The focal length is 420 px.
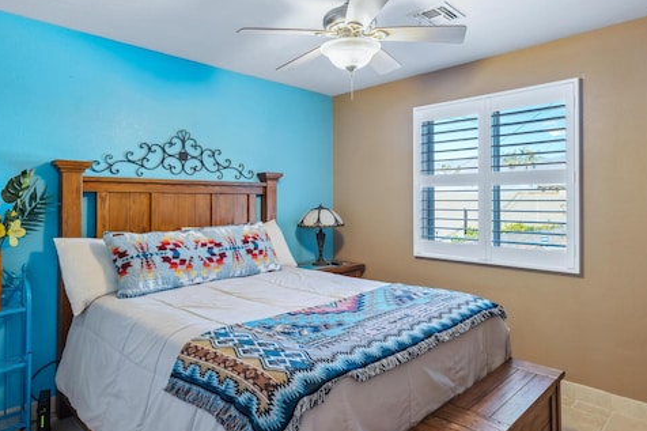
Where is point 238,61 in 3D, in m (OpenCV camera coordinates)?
(-0.68, -1.24, 3.35)

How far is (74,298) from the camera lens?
2.44 m

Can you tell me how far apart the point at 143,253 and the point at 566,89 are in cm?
299

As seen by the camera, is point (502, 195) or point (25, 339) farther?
point (502, 195)

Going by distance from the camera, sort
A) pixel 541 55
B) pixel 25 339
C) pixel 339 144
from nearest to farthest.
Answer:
pixel 25 339 → pixel 541 55 → pixel 339 144

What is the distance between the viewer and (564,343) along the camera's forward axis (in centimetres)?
288

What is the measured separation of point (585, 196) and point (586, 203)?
0.05m

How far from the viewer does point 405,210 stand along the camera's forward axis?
3.83 m

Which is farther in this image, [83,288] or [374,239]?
[374,239]

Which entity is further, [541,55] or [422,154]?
[422,154]

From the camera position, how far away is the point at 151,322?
1.95 m

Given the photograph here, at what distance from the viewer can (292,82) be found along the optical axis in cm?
393

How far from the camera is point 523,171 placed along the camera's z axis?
10.0 ft

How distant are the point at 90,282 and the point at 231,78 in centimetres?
200

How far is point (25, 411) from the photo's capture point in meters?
2.43

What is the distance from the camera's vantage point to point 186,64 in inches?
130

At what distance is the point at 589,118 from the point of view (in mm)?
2718

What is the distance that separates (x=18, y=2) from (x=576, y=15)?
10.8 ft

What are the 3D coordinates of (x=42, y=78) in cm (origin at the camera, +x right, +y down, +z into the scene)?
(-175, -87, 266)

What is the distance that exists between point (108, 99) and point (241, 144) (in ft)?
3.60

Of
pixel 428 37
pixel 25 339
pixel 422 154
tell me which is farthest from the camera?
pixel 422 154

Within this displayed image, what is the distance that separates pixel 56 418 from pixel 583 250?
352cm

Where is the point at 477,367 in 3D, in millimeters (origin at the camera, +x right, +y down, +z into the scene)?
(774, 757, 2089)
